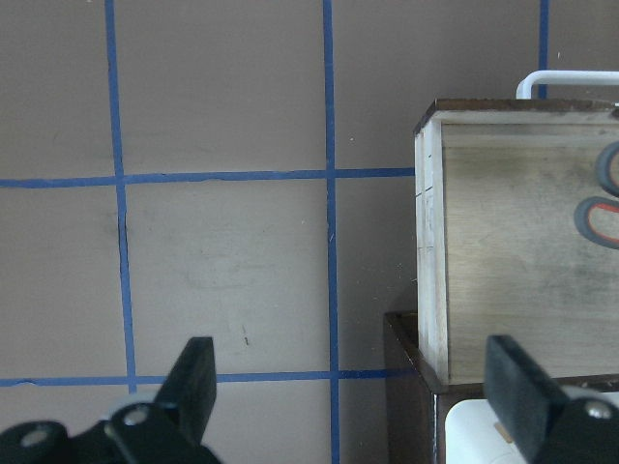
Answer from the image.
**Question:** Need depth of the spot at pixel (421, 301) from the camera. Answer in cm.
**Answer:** About 40.8 cm.

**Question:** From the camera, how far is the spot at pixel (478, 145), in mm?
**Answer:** About 410 mm.

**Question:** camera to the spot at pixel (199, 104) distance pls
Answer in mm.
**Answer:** About 507 mm.

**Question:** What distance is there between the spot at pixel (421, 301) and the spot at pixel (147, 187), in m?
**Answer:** About 0.326 m.

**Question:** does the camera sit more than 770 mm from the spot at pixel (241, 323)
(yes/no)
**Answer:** No.

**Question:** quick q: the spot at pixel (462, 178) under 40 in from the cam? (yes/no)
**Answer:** Yes.

